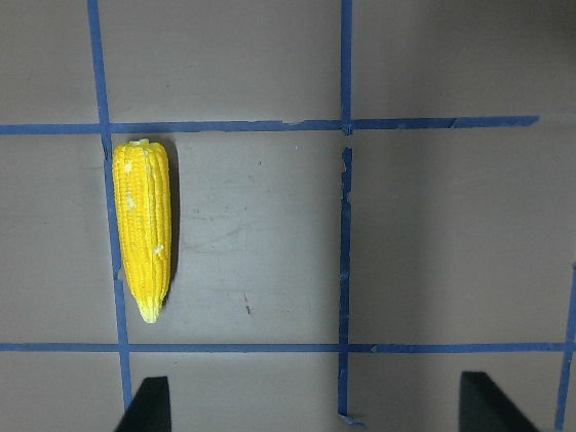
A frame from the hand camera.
Lining the jaws up with the corn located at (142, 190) requires a translation of 14 centimeters to the left and 5 centimeters up.
The forward offset of the corn from the gripper's fingertips along the gripper's axis is 29 centimeters.
